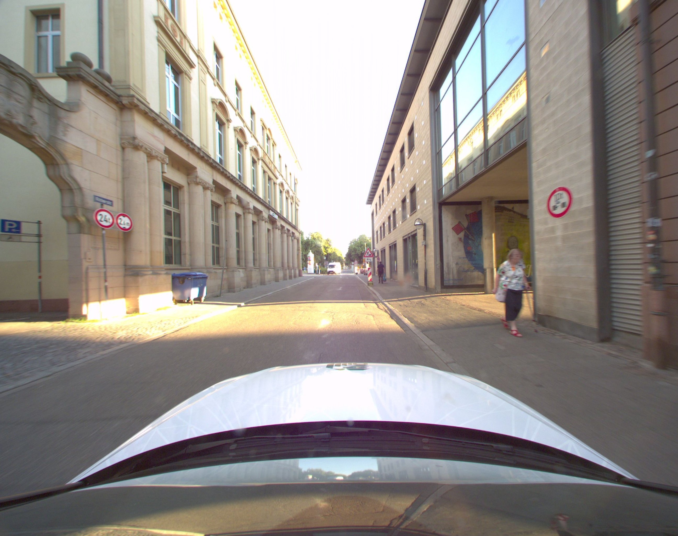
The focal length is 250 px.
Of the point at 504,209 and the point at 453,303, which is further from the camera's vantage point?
the point at 504,209

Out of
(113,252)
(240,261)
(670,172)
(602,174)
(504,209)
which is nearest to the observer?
(670,172)

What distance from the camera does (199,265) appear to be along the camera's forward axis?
41.0 feet

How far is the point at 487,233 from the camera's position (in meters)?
11.1

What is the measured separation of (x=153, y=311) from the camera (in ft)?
30.0

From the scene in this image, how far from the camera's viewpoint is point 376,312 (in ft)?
28.3

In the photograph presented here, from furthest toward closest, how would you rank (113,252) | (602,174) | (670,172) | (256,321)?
(113,252), (256,321), (602,174), (670,172)

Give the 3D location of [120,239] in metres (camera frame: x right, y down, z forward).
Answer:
(-7.55, -0.91, 8.58)

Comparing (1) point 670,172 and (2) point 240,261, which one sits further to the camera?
(2) point 240,261

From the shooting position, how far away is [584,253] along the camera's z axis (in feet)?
14.4

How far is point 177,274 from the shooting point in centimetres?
1137

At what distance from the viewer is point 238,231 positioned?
1876 cm

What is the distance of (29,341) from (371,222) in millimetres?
38118

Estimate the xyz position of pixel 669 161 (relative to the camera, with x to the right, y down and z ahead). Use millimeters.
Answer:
(4083, -1302, 3176)

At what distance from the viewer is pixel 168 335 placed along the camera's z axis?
21.3 ft

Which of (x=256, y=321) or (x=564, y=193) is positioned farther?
(x=256, y=321)

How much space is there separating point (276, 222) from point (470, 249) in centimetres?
2002

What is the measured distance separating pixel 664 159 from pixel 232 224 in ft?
56.3

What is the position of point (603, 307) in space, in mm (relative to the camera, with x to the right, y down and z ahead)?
(4312, 680, 4218)

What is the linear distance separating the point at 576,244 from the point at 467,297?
6.13 m

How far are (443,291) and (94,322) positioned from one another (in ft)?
41.3

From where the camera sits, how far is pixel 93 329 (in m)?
6.79

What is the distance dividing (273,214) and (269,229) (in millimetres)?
1826
